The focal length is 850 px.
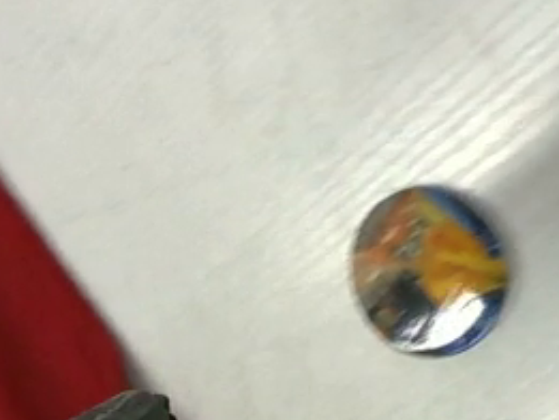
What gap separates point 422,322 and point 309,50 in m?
0.075

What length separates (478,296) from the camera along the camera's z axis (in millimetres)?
204

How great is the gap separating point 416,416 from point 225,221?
0.077 m

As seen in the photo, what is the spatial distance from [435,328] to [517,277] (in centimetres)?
2.5

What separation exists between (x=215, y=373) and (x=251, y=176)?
64 mm

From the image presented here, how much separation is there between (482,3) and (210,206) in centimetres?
9.7

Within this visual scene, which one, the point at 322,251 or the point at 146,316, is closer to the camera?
the point at 322,251

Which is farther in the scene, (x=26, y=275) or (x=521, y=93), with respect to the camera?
(x=26, y=275)

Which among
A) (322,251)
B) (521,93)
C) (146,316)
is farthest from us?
(146,316)

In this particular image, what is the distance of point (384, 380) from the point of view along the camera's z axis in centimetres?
23.0

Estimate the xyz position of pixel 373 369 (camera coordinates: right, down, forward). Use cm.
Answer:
(2.6, 4.4, 23.1)

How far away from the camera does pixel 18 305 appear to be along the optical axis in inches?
11.37

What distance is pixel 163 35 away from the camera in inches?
9.51

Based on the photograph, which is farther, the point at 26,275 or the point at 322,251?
the point at 26,275

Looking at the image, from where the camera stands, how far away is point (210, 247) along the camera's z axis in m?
0.250

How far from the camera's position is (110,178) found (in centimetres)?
26.3

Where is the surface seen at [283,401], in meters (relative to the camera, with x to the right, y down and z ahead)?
(0.002, 0.057, 0.249)

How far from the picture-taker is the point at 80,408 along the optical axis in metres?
0.285

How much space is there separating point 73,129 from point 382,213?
0.103m

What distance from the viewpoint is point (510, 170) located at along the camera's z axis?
19.9 cm

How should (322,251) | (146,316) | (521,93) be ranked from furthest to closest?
(146,316) → (322,251) → (521,93)

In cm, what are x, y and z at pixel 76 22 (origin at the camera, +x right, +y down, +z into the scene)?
(-5.7, -5.3, 25.6)

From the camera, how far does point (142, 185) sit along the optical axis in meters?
0.257
